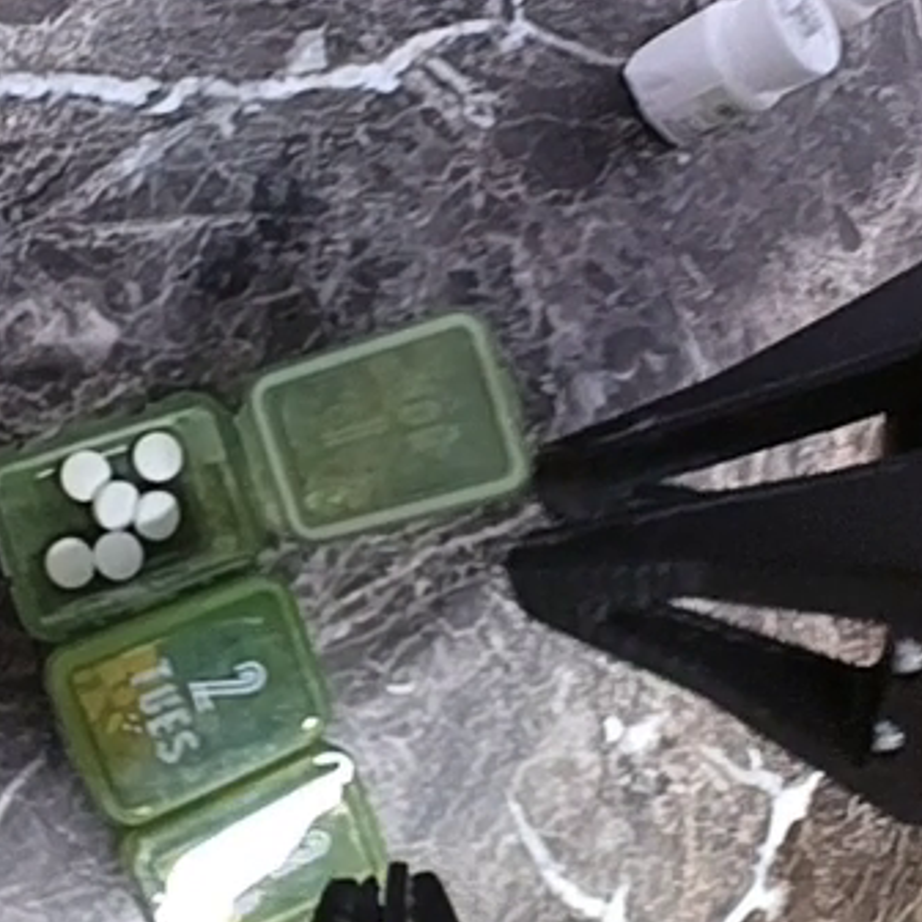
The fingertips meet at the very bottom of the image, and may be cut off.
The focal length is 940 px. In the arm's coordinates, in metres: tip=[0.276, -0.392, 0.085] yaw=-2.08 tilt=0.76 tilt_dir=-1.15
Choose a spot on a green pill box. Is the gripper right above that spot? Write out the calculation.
Green pill box: pixel (168, 670)
Where the gripper would land: (235, 820)
Offset right in the image ≈ -0.010 m
Offset up in the image ≈ 0.023 m
Image right, in the arm's axes = (cos(yaw), sin(yaw)) = (cos(-2.08), sin(-2.08)) = (-0.487, -0.873)
Image up, in the arm's axes = (-sin(yaw), cos(yaw)) = (0.873, -0.487)
Move = offset right × image right + offset up × image up = -0.010 × (-0.487, -0.873) + 0.023 × (0.873, -0.487) = (0.025, -0.002) m
New position = tip + move = (0.276, -0.392) + (0.025, -0.002) = (0.301, -0.394) m
Length of the move = √(0.025² + (-0.002)²) = 0.025 m
Lined up (within 0.02 m)? 0.025 ≥ 0.02, so no
